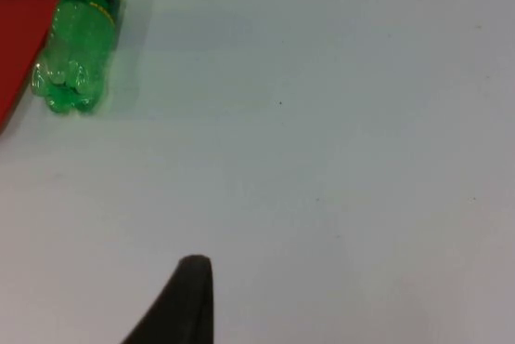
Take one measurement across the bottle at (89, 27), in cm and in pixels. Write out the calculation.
Real span ≈ 6.1 cm
Endpoints: (53, 19), (116, 34)
Span in the image = √((116 − 53)² + (34 − 19)²) = 65 px
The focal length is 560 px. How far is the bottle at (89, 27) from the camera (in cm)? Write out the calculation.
Depth = focal length × real span / span in the image = 560 × 6.1 / 65 = 52.6 cm
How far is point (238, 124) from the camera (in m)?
0.521
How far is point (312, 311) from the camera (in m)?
0.402
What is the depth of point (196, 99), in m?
0.544
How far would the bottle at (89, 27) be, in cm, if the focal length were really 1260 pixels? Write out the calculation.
Depth = focal length × real span / span in the image = 1260 × 6.1 / 65 = 118.2 cm
